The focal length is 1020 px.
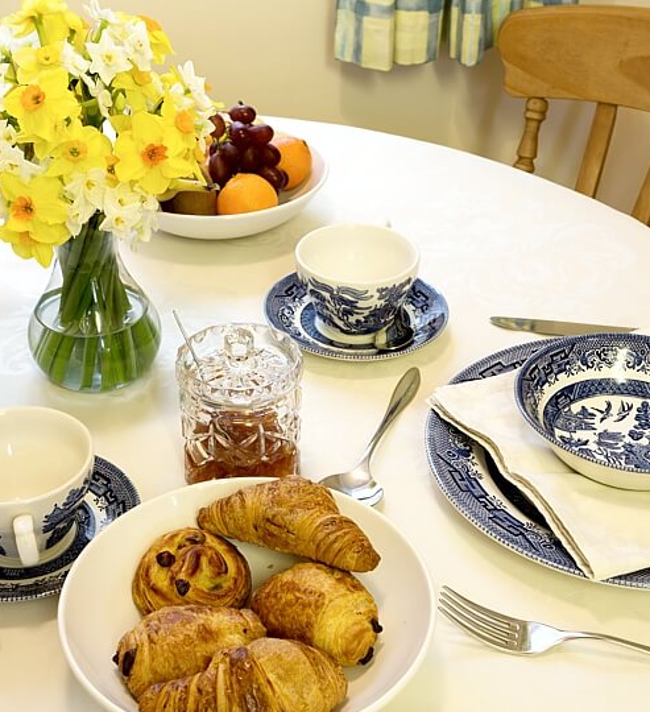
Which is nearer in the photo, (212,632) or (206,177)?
(212,632)

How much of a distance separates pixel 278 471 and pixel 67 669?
251mm

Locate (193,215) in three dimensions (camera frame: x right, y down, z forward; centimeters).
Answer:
(-16, -17, 123)

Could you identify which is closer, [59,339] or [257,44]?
[59,339]

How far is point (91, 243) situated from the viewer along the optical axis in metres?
0.95

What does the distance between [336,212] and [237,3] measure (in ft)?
3.37

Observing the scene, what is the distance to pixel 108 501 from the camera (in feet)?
2.81

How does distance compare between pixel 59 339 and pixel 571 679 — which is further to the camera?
pixel 59 339

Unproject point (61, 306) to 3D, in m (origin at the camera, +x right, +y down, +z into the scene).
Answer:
(-0.26, -0.05, 0.99)

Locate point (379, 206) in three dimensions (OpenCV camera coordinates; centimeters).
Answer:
(7, -20, 138)

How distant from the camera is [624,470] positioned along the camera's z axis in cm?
85

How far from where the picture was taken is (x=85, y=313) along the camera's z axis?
0.98 m

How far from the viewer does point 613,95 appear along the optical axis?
1.71 meters

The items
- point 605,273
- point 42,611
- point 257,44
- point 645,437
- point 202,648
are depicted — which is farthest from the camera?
point 257,44

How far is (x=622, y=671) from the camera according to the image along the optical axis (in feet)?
2.40

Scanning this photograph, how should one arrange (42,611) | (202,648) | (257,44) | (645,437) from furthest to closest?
(257,44), (645,437), (42,611), (202,648)

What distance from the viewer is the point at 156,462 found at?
928 mm

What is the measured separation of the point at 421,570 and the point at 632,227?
30.5 inches

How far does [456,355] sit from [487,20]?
4.50 feet

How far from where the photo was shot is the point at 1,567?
2.58 feet

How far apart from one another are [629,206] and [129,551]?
201 cm

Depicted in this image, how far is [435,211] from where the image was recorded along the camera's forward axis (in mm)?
1380

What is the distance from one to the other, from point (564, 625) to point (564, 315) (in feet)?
1.55
